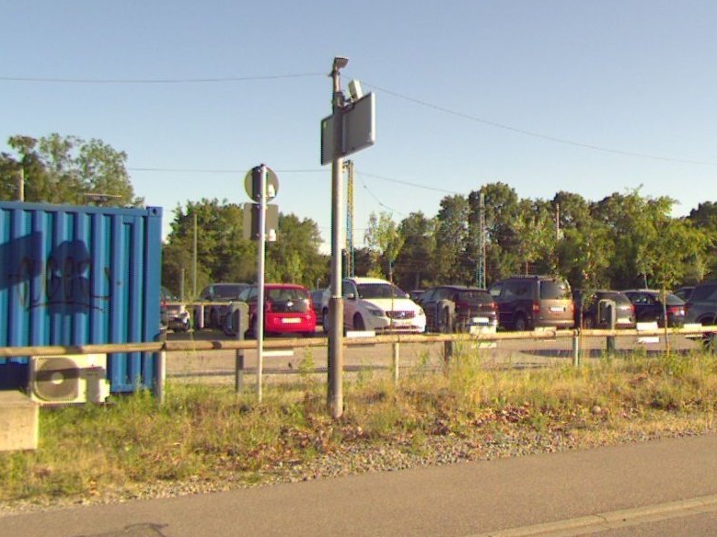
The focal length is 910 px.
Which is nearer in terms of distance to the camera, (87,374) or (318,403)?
(318,403)

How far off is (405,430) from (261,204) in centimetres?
324

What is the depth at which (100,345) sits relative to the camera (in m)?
10.2

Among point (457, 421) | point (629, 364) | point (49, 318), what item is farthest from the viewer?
point (629, 364)

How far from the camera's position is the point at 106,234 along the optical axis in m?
11.2

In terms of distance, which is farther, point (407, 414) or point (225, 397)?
point (225, 397)

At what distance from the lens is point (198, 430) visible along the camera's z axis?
29.1 feet

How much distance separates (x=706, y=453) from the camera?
842cm

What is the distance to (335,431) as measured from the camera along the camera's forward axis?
8.86m

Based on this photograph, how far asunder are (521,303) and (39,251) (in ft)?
62.4

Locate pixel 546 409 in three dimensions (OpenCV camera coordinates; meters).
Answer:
(2.15, 1.55, 10.21)

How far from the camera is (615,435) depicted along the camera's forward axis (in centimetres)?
923

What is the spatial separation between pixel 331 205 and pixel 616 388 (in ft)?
14.0

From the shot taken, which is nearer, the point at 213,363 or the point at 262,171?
the point at 262,171

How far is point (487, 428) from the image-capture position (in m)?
9.23

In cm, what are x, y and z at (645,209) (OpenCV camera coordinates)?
(396, -79, 1218)

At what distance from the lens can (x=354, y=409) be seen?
9343 mm

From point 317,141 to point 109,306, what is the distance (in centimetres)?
321

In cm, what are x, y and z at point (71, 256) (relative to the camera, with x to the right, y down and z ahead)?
(-335, -14, 1106)

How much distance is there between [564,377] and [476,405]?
6.18 ft

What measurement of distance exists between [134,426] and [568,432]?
4.33 meters

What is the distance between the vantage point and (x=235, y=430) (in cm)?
894

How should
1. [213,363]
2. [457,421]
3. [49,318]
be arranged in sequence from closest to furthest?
[457,421] < [49,318] < [213,363]
